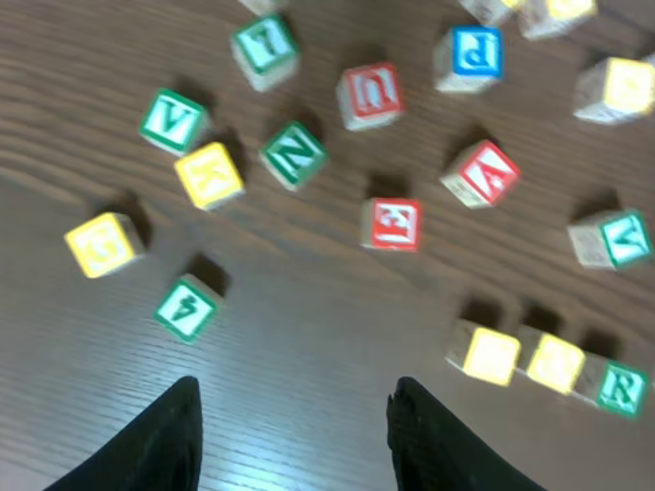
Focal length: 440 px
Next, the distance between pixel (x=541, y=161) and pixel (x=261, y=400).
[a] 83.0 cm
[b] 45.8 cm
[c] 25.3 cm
[c]
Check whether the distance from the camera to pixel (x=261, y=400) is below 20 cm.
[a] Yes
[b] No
[b]
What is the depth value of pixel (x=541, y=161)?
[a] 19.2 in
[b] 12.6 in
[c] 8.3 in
[b]
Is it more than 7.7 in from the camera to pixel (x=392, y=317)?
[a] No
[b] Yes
[b]
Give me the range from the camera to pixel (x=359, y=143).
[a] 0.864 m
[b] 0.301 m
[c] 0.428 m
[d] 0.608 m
[b]
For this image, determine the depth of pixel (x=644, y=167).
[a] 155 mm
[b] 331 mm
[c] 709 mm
[b]
